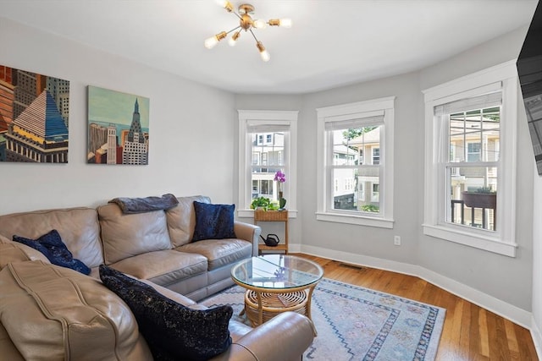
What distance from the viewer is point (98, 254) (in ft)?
8.16

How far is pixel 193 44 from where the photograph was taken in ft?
9.01

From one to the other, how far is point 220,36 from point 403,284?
3187 millimetres

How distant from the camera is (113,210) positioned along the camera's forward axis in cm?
273

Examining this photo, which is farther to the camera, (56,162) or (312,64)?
(312,64)

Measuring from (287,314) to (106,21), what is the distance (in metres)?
2.66

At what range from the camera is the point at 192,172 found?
387 cm

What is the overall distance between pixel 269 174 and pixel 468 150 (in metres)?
2.62

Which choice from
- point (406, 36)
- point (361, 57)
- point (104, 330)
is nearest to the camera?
point (104, 330)

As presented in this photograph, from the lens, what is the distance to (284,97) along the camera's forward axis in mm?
4402

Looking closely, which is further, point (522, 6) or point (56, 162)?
point (56, 162)

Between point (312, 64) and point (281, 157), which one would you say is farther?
point (281, 157)

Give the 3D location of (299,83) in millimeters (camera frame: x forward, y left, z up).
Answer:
(3857, -393, 1349)

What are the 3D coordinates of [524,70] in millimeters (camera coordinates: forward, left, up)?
(1809, -1648, 715)

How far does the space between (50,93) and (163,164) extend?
131 cm

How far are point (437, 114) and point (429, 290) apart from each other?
198cm

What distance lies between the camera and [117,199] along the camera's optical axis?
2.84m

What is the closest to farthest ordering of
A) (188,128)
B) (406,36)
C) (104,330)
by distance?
1. (104,330)
2. (406,36)
3. (188,128)

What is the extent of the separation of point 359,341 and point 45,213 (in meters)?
2.75

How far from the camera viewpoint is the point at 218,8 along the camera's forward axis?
213 centimetres

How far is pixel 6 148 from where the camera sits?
7.53 feet

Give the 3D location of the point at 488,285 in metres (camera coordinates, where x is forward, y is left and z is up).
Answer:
(2.66, -2.08, -1.00)

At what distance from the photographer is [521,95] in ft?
7.87
